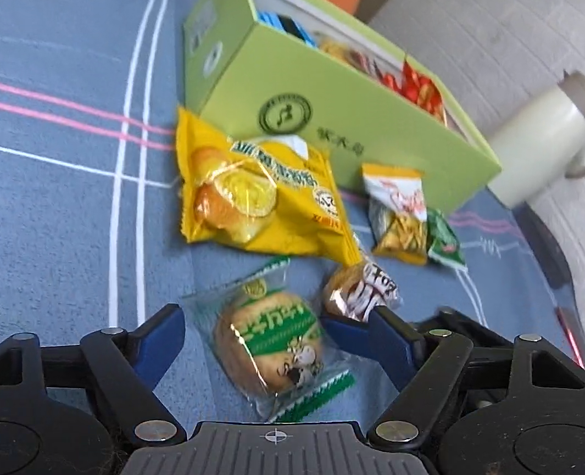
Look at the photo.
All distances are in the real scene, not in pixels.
How far is pixel (60, 220) located from pixel (434, 379)?
Answer:
164 mm
Checking: how far is pixel (407, 358) from my camera right now?
Answer:
109 mm
What's the camera's distance to pixel (273, 18)?
Answer:
298 mm
Report the point-to-point distance between pixel (1, 185) and pixel (327, 277).
Answer:
191 mm
Which object lies further away from the lens, pixel (434, 379) or pixel (1, 185)?
Answer:
pixel (1, 185)
Which is farther out, pixel (60, 220) or pixel (175, 436)?
Answer:
pixel (60, 220)
